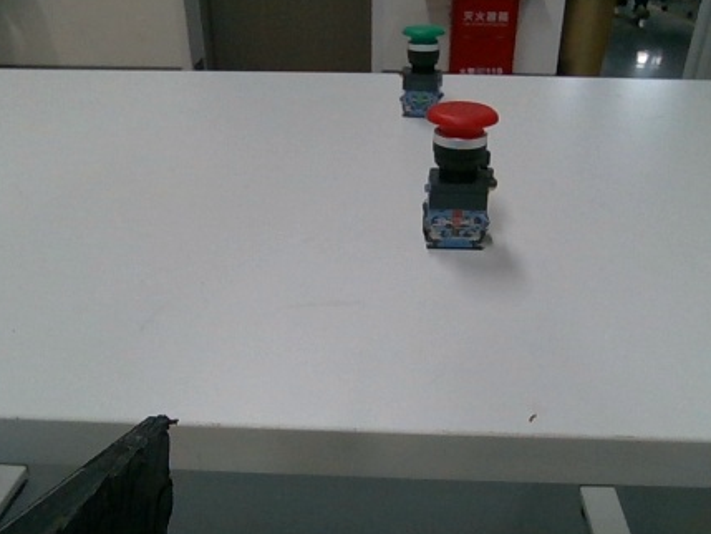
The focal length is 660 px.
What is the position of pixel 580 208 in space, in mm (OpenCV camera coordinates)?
(151, -39, 437)

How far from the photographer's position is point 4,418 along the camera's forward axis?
26.0cm

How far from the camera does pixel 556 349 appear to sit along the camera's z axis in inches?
11.71

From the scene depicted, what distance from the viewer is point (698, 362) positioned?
289 millimetres

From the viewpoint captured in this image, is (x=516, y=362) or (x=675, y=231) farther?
(x=675, y=231)

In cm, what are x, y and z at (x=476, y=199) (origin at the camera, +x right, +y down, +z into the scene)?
(6.6, -3.6, 35.8)

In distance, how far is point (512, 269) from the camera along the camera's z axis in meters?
0.362

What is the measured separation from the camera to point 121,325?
318mm

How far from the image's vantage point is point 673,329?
311 mm

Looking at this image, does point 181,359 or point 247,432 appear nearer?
point 247,432

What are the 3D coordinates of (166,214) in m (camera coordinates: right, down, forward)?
(-0.121, -0.033, 0.431)

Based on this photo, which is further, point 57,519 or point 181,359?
point 181,359

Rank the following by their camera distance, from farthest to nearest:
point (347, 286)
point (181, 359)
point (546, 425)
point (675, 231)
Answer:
point (675, 231) > point (347, 286) > point (181, 359) > point (546, 425)

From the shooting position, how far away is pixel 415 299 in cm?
33.6

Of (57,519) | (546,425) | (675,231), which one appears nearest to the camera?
(57,519)

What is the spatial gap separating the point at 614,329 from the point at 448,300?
0.081 m

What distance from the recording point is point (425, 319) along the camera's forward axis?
0.319m

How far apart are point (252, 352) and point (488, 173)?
162 mm

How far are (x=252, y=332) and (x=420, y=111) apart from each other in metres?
0.369

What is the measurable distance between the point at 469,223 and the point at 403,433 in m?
0.152

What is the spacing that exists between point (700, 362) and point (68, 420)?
0.269 meters

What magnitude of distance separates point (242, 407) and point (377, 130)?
1.202 feet

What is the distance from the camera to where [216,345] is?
301mm
